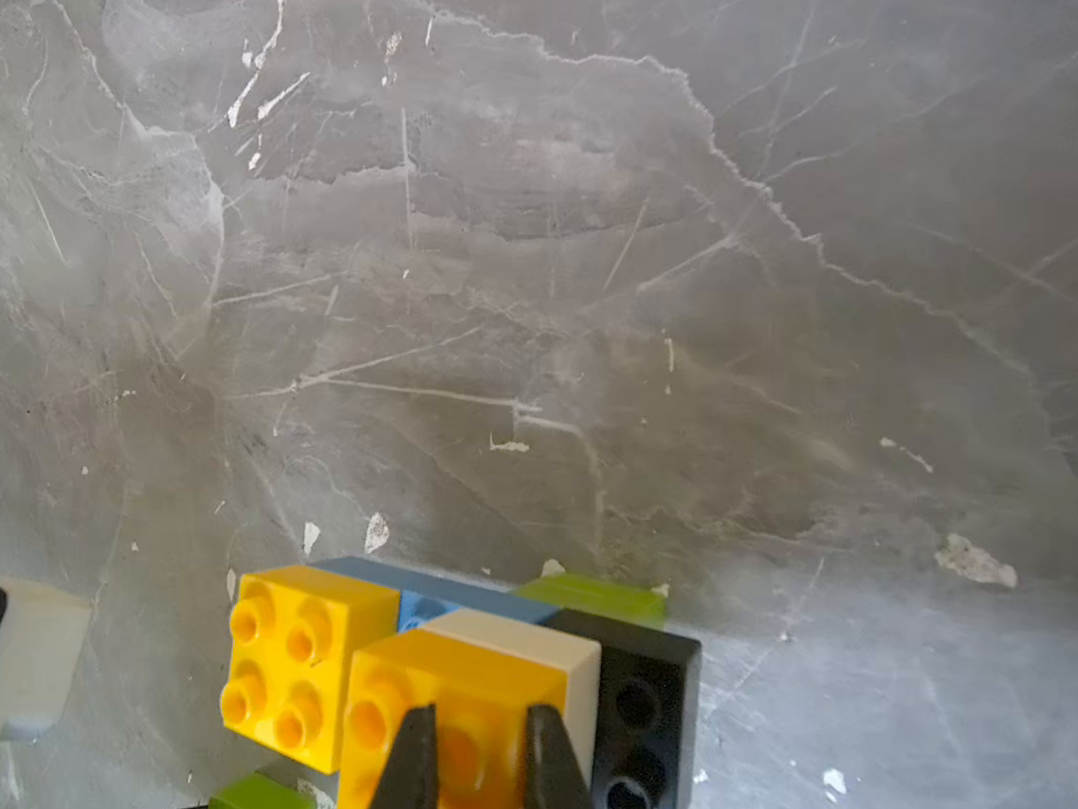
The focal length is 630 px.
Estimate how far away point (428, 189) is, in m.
0.20
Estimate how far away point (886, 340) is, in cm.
14.4
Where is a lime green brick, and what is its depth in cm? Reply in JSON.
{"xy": [631, 598], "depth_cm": 15.0}
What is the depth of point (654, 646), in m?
0.11
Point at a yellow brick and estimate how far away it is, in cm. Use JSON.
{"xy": [309, 615], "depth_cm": 11.6}
